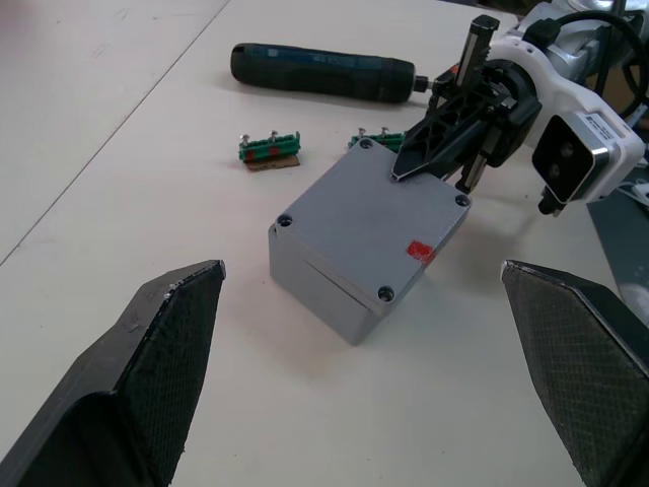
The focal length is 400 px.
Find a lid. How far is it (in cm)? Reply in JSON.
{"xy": [377, 224], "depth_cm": 19.8}
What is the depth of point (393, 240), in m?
0.19
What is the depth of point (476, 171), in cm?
26.3
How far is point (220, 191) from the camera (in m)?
0.29
